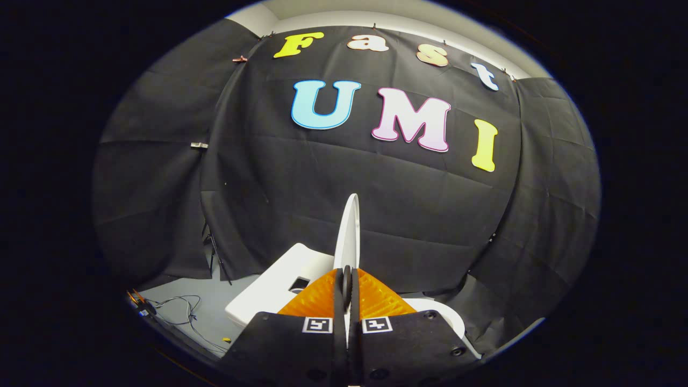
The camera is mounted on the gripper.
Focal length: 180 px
Between the spot at x=235, y=257 and the white tank located at x=273, y=285, what's closest to the camera? Answer in a sentence.
From the camera's viewpoint, the closer of the spot at x=235, y=257 and the white tank located at x=273, y=285 is the white tank located at x=273, y=285.
What is the distance between the camera and the spot at x=305, y=221 in m? Answer in a sentence.
The distance between the lens and the spot at x=305, y=221 is 0.766 meters.
Along the viewing direction, how far away is the spot at x=279, y=229 in m? Answer in a sentence.
The spot at x=279, y=229 appears at a camera distance of 0.802 meters.
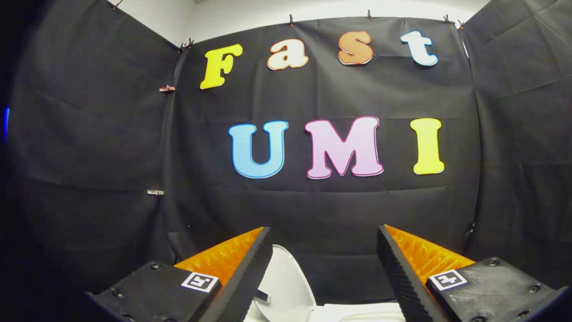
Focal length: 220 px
What is the distance between the camera and the spot at x=360, y=112 in m? Answer in a sentence.
The distance between the lens and the spot at x=360, y=112 is 0.945 meters.
Along the viewing direction, how far away is the spot at x=487, y=54 in m? Answer in a sentence.
The spot at x=487, y=54 appears at a camera distance of 0.625 meters.
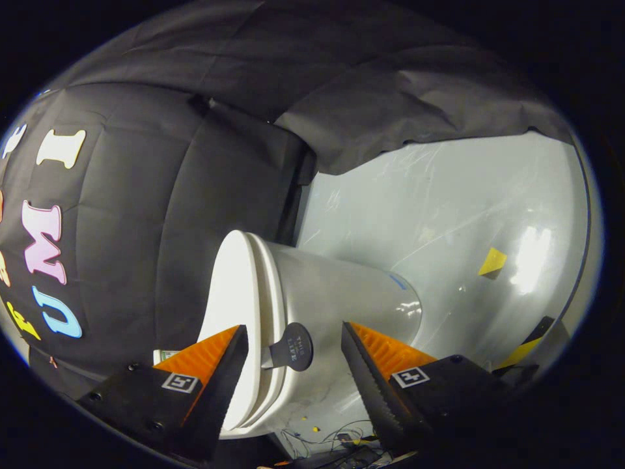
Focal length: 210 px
What is the distance between the camera and the spot at x=396, y=249 in m? Answer in a sentence.
The distance between the lens and the spot at x=396, y=249 is 0.426 meters.
Along the viewing direction, how far away is the spot at x=333, y=113 in m? Answer in a sentence.
The spot at x=333, y=113 appears at a camera distance of 0.537 meters.
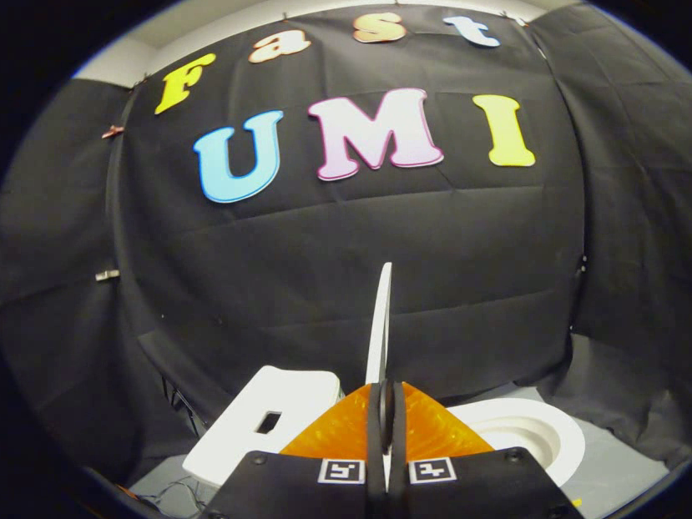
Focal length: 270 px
What is the distance between the camera and the white toilet bowl located at x=527, y=434 in m? Answer in a sentence.
The distance between the lens and the white toilet bowl located at x=527, y=434 is 0.327 meters.
Along the viewing direction, how far away is the white tank located at x=265, y=421 in m? Answer in a sentence.
The white tank located at x=265, y=421 appears at a camera distance of 0.327 meters.
